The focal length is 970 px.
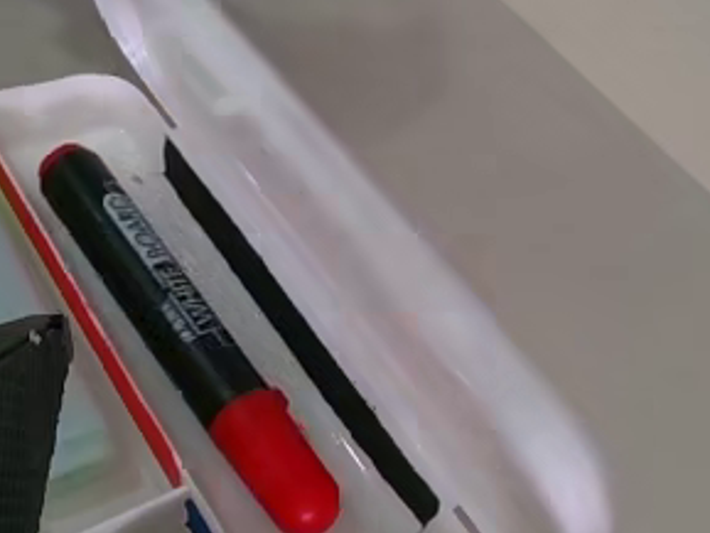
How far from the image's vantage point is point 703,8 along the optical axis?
0.431 m

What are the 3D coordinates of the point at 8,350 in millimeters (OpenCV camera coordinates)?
(-31, 8, 86)

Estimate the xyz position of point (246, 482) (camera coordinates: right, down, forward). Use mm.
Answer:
(-25, 49, 219)

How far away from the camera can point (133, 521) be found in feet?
0.682

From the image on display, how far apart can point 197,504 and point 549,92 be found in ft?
0.713

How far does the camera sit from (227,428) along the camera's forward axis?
0.221m

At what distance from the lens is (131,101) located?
27.3 cm

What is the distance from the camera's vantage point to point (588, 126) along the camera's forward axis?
1.137 feet

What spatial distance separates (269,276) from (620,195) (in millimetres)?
134

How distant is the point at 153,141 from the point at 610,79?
187 millimetres

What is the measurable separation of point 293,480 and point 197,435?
2.9 cm

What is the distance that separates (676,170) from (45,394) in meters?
0.284

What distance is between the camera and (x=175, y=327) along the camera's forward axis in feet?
0.763

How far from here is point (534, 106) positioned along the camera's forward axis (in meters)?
0.350

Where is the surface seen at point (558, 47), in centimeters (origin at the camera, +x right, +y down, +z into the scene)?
(8.0, -8.6, 38.3)

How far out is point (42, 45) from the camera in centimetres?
30.6

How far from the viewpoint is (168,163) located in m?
0.271
